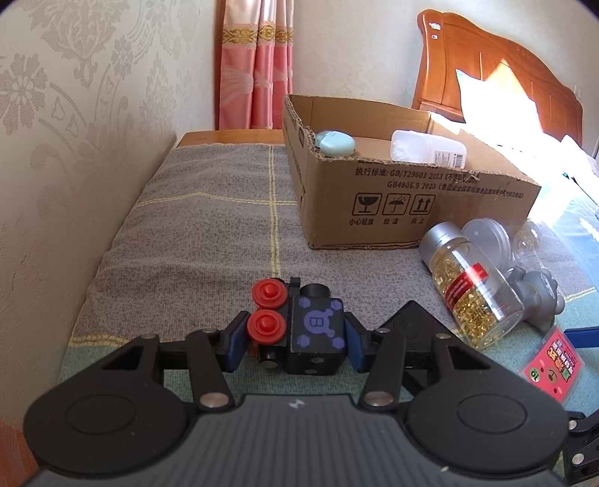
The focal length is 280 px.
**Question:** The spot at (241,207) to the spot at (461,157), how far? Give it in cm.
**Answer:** About 27.4 cm.

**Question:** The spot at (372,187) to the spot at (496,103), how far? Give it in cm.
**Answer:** About 152.3 cm.

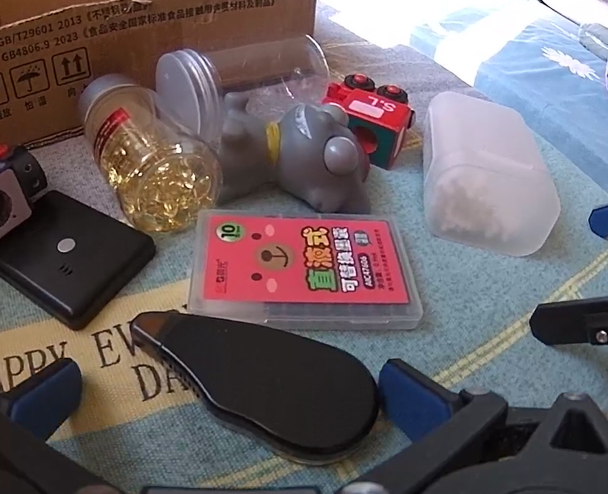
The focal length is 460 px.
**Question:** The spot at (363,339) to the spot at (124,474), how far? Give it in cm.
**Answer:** About 9.8 cm.

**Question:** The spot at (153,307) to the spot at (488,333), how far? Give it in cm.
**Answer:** About 13.6 cm.

